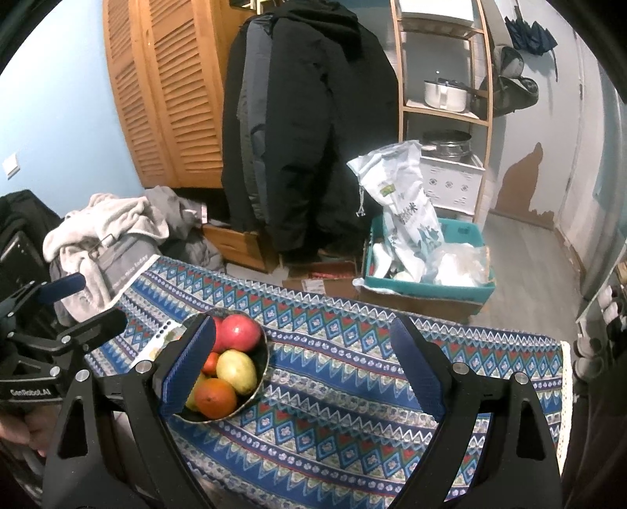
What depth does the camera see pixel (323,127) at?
Around 53.6 cm.
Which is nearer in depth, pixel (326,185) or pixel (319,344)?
Pixel (319,344).
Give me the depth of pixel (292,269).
Around 97.4 cm.
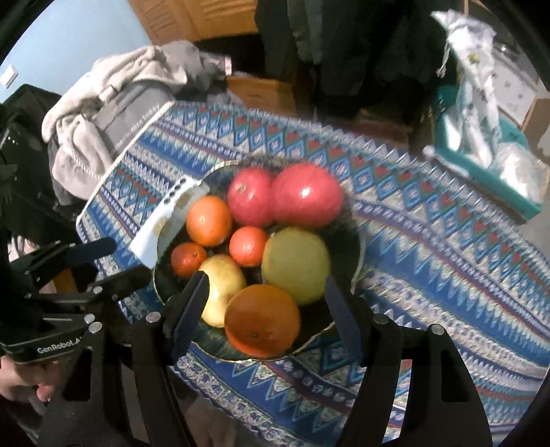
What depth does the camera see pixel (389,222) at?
Around 21.8 cm.
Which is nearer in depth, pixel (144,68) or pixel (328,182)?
Pixel (328,182).
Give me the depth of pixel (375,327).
Around 6.6 cm.
